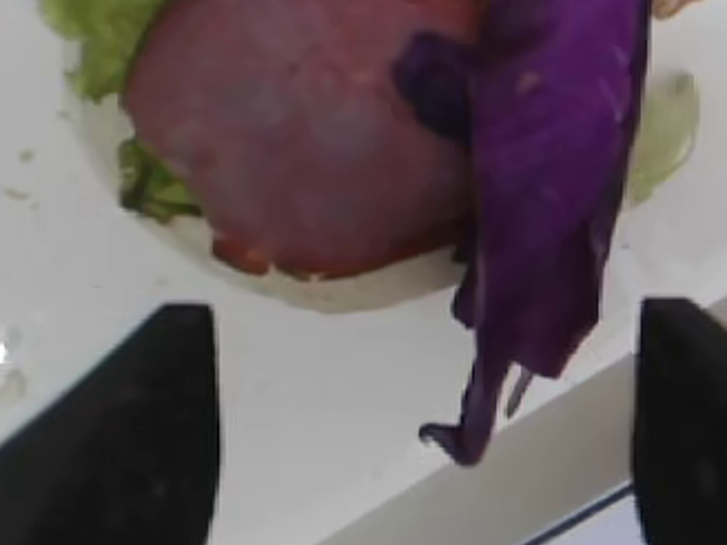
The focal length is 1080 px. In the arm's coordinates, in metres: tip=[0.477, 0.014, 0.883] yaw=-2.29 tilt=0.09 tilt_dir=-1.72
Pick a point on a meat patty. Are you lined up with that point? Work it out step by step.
Meat patty: pixel (300, 91)
Spot straight below the gripper: (396, 194)
Offset right in the image: about -0.015 m
Offset up in the image: about 0.019 m
Image right, in the arm's axes = (cos(yaw), sin(yaw)) = (cos(-2.29), sin(-2.29)) = (-0.659, -0.752)
Image up, in the arm's axes = (-sin(yaw), cos(yaw)) = (0.752, -0.659)
Move = offset right * image right + offset up * image up = -0.015 * (-0.659, -0.752) + 0.019 * (0.752, -0.659) = (0.024, -0.001) m
Target = tip + move = (0.477, 0.014) + (0.024, -0.001) = (0.501, 0.013) m
Distance to move = sqrt(0.024^2 + (-0.001)^2) = 0.024 m
Lined up (within 0.02 m)? 0.024 >= 0.02, so no
